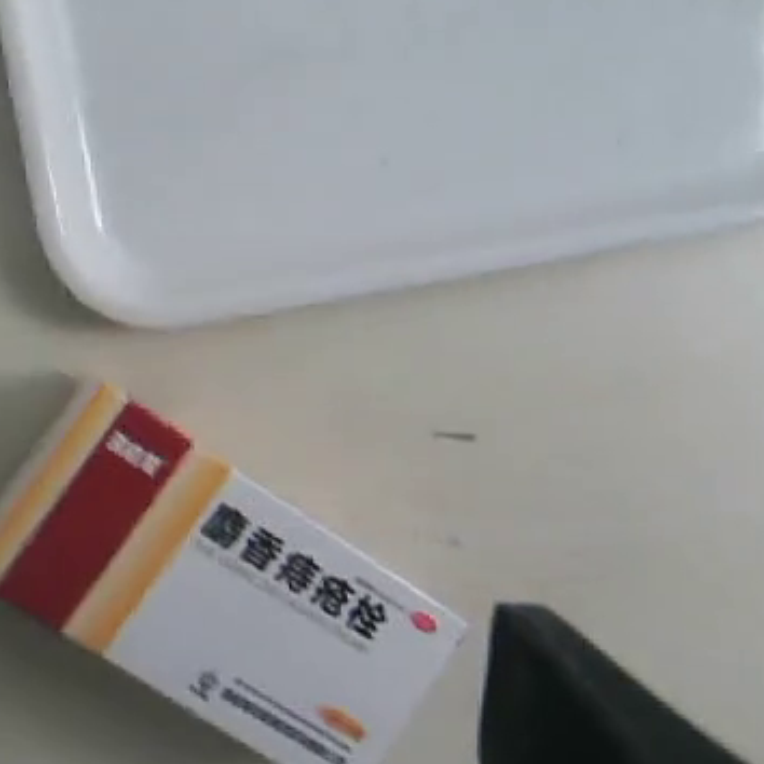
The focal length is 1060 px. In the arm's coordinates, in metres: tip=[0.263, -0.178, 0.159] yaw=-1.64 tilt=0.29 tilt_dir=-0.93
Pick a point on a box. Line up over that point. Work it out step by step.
Box: pixel (130, 538)
Where the gripper would land: (110, 429)
Gap right in the picture ≈ 0.005 m
Gap up in the picture ≈ -0.027 m
Picture right, in the arm's axes = (cos(yaw), sin(yaw)) = (cos(-1.64), sin(-1.64)) = (-0.069, -0.998)
Picture up, in the arm's axes = (-sin(yaw), cos(yaw)) = (0.998, -0.069)
Move = gap right × picture right + gap up × picture up = 0.005 × (-0.069, -0.998) + (-0.027) × (0.998, -0.069) = (-0.027, -0.003) m
New position = tip + move = (0.263, -0.178) + (-0.027, -0.003) = (0.236, -0.181) m
Distance to move = √((-0.027)² + (-0.003)²) = 0.027 m
Lined up already (within 0.02 m)? 0.027 ≥ 0.02, so no
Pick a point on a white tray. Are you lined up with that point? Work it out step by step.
White tray: pixel (273, 117)
Where the gripper would land: (110, 429)
Gap right in the picture ≈ 0.050 m
Gap up in the picture ≈ 0.077 m
Picture right, in the arm's axes = (cos(yaw), sin(yaw)) = (cos(-1.64), sin(-1.64)) = (-0.069, -0.998)
Picture up, in the arm's axes = (-sin(yaw), cos(yaw)) = (0.998, -0.069)
Move = gap right × picture right + gap up × picture up = 0.050 × (-0.069, -0.998) + 0.077 × (0.998, -0.069) = (0.073, -0.055) m
New position = tip + move = (0.263, -0.178) + (0.073, -0.055) = (0.336, -0.233) m
Distance to move = √(0.073² + (-0.055)²) = 0.091 m
Lined up (within 0.02 m)? 0.091 ≥ 0.02, so no
